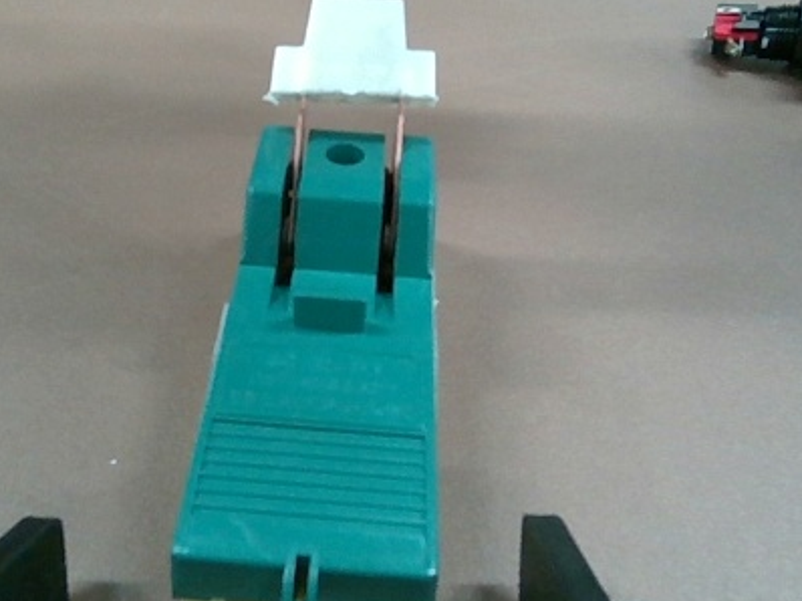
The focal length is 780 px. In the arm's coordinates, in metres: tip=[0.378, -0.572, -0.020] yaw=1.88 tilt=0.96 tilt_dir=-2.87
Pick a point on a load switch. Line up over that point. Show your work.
Load switch: at (319, 426)
Spot straight below the gripper: (291, 558)
Offset right in the picture: about 0.005 m
Offset up in the picture: about 0.003 m
Picture right, in the arm's axes = (cos(yaw), sin(yaw)) = (cos(1.88), sin(1.88)) = (-0.304, 0.953)
Picture up, in the arm's axes = (-sin(yaw), cos(yaw)) = (-0.953, -0.304)
Move = offset right * picture right + offset up * picture up = 0.005 * (-0.304, 0.953) + 0.003 * (-0.953, -0.304) = (-0.004, 0.004) m
Goal = tip + move = (0.378, -0.572) + (-0.004, 0.004) = (0.374, -0.568) m
Distance to move = sqrt((-0.004)^2 + 0.004^2) = 0.006 m
Lined up before the move (within 0.02 m)? 0.006 < 0.02, so yes
